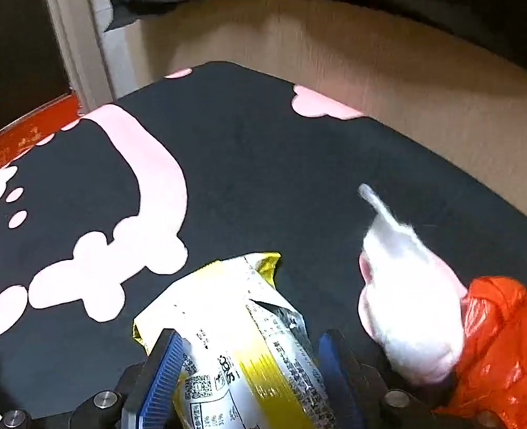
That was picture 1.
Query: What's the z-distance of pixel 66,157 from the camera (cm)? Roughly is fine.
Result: 26 cm
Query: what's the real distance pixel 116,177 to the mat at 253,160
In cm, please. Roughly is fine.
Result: 10 cm
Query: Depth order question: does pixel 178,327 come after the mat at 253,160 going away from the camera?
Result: nope
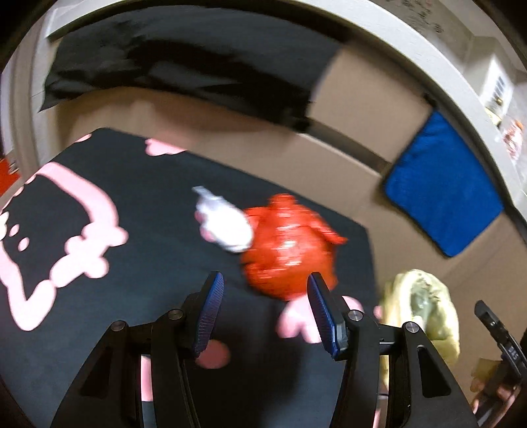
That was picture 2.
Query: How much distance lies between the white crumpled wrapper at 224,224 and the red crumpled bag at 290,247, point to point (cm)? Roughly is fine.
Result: 8 cm
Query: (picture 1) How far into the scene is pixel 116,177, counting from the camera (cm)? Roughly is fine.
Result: 23 cm
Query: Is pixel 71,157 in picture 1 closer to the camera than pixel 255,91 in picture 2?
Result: nope
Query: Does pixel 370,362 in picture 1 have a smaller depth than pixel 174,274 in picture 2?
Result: yep
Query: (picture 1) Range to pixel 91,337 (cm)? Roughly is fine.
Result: 14 cm
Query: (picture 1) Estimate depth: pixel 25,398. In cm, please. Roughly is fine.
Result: 11 cm
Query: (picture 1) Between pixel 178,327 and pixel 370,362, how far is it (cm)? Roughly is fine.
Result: 8 cm
